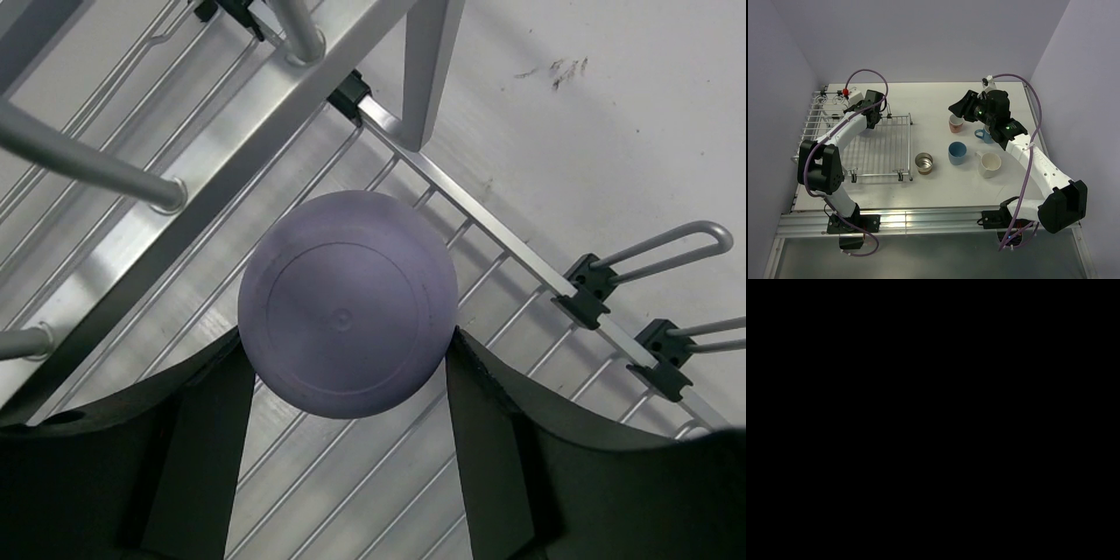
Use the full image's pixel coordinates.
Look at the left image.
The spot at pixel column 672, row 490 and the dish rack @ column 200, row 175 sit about 2.6 inches from each other.
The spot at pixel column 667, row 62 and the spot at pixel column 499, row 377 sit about 10.3 inches from each other.
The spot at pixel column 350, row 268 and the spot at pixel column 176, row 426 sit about 1.9 inches from each other.
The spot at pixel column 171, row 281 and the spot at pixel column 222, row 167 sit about 9.2 inches from each other.
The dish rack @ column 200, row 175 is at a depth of 2.5 inches.
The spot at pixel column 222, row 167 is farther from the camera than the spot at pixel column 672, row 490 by 0.9 inches.
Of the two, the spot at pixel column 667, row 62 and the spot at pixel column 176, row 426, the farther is the spot at pixel column 667, row 62.
